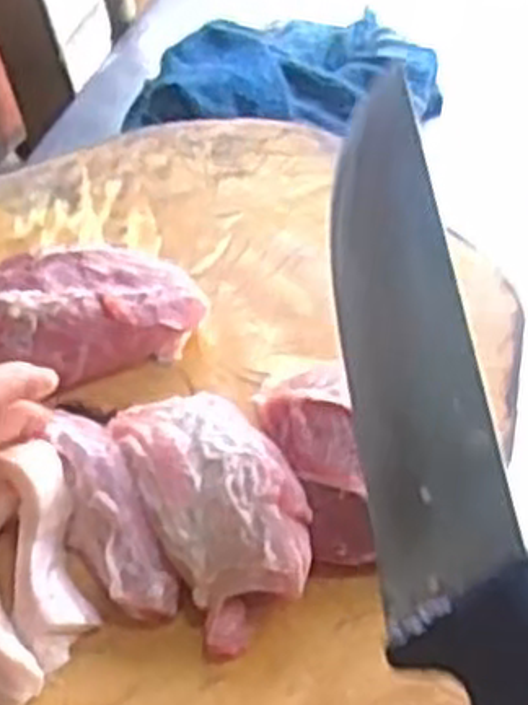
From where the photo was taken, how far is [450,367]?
35.1cm

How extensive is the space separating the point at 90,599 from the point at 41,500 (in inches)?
1.77

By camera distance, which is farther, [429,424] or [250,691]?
[250,691]

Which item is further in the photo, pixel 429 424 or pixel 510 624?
pixel 429 424

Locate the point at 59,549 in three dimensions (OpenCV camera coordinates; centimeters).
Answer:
(-8.3, 8.0, 45.9)

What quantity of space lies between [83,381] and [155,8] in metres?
0.460

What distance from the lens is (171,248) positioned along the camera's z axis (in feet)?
1.932

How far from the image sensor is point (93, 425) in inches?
19.39

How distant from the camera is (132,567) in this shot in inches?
17.39

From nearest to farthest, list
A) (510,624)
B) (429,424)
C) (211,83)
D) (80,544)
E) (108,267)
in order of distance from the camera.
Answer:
(510,624), (429,424), (80,544), (108,267), (211,83)

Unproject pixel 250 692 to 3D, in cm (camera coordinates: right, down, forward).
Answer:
(-0.6, 13.0, 42.1)

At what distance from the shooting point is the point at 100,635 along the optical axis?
1.456ft

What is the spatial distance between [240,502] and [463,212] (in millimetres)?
421

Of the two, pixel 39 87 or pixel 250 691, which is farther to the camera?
pixel 39 87

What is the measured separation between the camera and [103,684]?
0.428m

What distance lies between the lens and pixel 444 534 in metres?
0.336

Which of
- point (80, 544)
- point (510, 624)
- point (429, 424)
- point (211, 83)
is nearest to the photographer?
point (510, 624)

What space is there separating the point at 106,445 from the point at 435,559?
0.187 meters

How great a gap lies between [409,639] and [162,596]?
14.4 centimetres

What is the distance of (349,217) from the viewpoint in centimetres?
39.5

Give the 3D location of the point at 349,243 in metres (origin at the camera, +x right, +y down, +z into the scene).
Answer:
(0.030, -0.037, 0.391)

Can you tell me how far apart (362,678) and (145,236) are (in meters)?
0.270

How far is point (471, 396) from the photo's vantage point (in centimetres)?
34.5
